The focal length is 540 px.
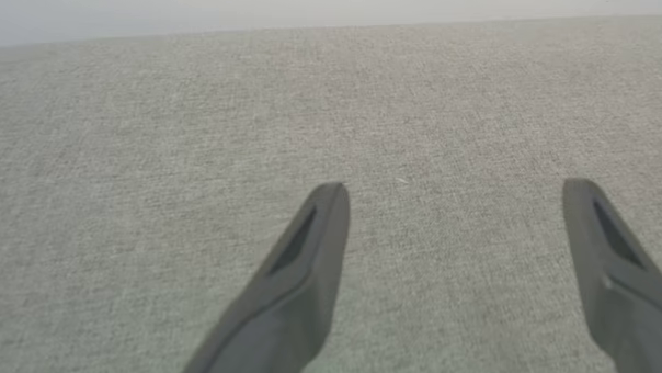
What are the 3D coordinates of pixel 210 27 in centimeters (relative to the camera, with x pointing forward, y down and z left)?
(53.9, -15.4, 11.4)

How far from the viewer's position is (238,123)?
248 mm

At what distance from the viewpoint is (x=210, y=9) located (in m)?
0.526

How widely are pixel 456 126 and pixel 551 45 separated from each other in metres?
0.109

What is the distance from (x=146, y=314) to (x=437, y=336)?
8.6cm

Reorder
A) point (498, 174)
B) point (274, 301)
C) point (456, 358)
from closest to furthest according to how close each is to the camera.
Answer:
point (274, 301), point (456, 358), point (498, 174)

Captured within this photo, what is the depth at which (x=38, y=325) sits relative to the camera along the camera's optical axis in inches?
7.26

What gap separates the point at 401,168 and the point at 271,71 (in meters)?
0.108

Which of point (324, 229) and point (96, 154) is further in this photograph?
point (96, 154)

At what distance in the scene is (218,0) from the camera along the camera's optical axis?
0.522m

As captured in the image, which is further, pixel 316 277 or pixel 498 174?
pixel 498 174

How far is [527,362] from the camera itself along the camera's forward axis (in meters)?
0.152

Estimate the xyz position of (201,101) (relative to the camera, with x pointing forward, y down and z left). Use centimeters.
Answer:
(26.7, -4.1, 5.9)

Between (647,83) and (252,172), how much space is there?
0.650ft

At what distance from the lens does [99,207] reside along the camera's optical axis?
21.8cm

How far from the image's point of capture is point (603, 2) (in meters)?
0.551

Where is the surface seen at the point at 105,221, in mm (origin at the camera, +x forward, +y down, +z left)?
(213, 11, 76)

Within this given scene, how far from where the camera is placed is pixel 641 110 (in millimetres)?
229

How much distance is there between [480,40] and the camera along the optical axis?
0.986 ft

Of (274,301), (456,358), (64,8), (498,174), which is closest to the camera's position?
(274,301)

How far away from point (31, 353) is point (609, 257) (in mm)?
163

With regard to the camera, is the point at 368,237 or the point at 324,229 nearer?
the point at 324,229
